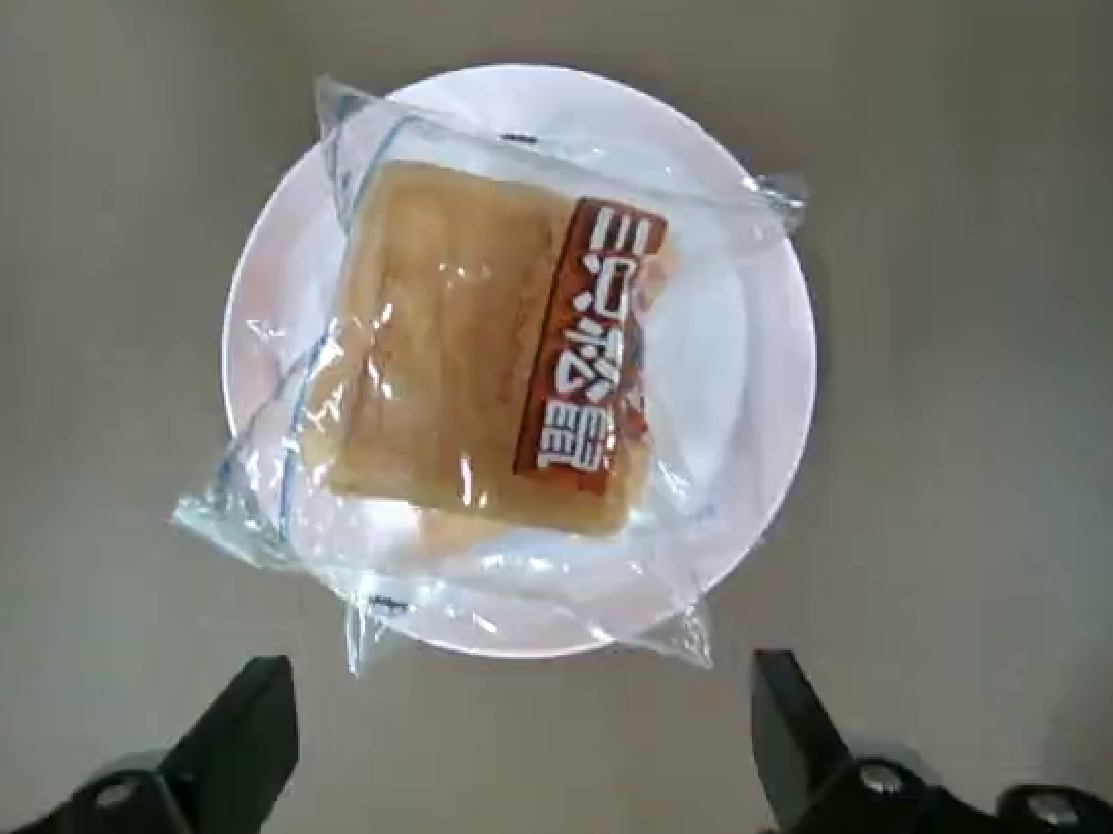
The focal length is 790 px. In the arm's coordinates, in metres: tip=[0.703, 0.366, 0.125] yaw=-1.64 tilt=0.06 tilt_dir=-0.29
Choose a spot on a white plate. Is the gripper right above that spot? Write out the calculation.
White plate: pixel (775, 355)
Going straight down, the gripper lands at: (544, 529)
Offset right in the image ≈ 0.073 m
Offset up in the image ≈ 0.057 m
Image right, in the arm's axes = (cos(yaw), sin(yaw)) = (cos(-1.64), sin(-1.64)) = (-0.069, -0.998)
Image up, in the arm's axes = (-sin(yaw), cos(yaw)) = (0.998, -0.069)
Move = offset right × image right + offset up × image up = 0.073 × (-0.069, -0.998) + 0.057 × (0.998, -0.069) = (0.052, -0.077) m
Target = tip + move = (0.703, 0.366) + (0.052, -0.077) = (0.755, 0.289) m
Distance to move = √(0.052² + (-0.077)²) = 0.093 m
Lined up (within 0.02 m)? 0.093 ≥ 0.02, so no
